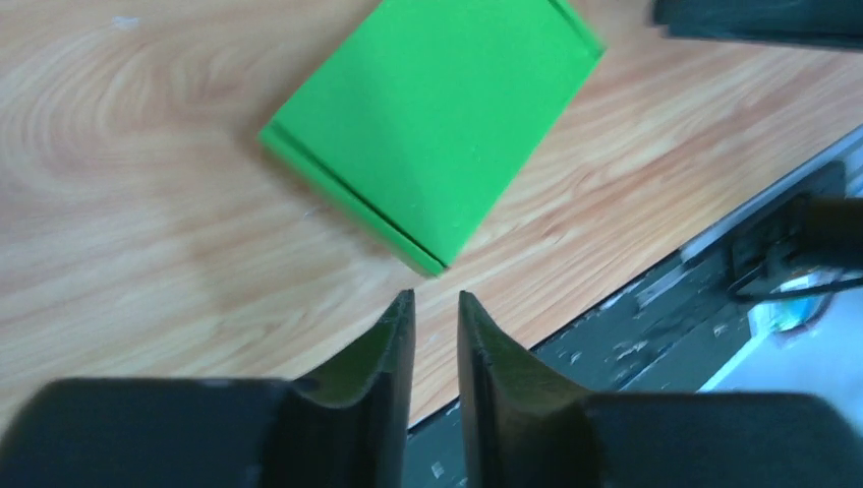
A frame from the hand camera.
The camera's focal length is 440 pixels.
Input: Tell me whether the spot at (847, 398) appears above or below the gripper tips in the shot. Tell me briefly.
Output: The spot at (847, 398) appears below the gripper tips in the shot.
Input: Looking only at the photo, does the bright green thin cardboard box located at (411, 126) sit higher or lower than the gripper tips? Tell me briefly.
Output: The bright green thin cardboard box located at (411, 126) is higher in the photo.
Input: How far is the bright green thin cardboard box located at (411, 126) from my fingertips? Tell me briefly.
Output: The bright green thin cardboard box located at (411, 126) sits 6.5 cm from the gripper's fingertips.
